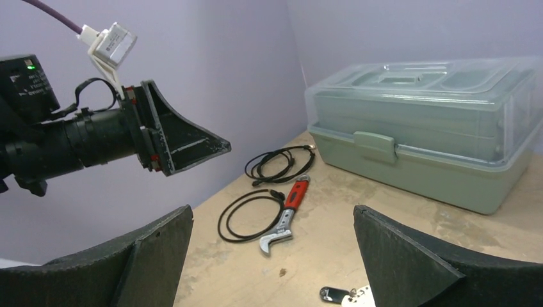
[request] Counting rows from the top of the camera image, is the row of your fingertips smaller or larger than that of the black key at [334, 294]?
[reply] smaller
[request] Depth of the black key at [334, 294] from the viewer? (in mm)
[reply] 429 mm
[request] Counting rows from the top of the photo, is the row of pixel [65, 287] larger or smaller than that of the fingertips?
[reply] larger
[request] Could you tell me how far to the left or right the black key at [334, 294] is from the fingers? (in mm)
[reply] right by 94 mm
